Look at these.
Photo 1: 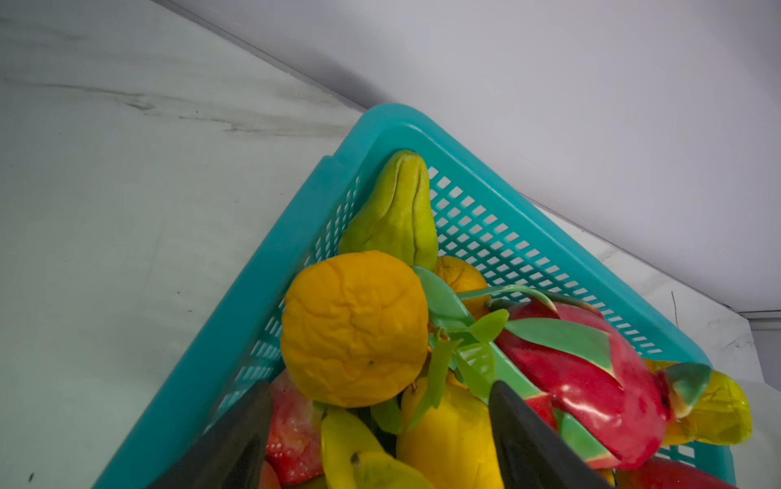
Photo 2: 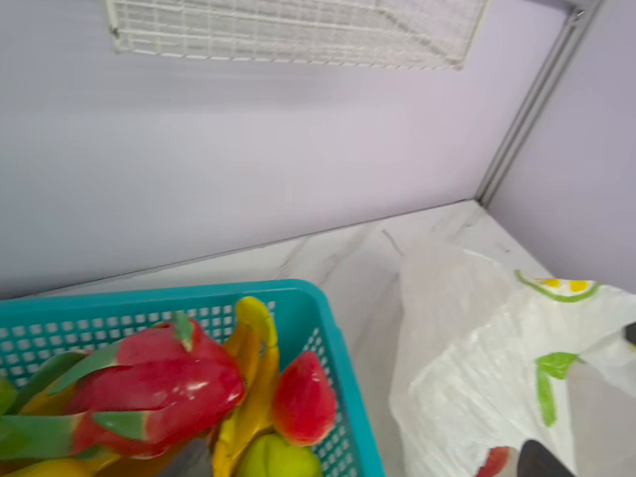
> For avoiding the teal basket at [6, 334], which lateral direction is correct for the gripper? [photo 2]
right
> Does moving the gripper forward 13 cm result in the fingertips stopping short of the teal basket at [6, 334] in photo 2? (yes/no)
yes
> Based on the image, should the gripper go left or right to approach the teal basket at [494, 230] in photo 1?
right
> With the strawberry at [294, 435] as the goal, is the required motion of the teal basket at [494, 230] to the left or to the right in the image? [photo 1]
left
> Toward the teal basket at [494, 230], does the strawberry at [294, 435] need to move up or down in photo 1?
up
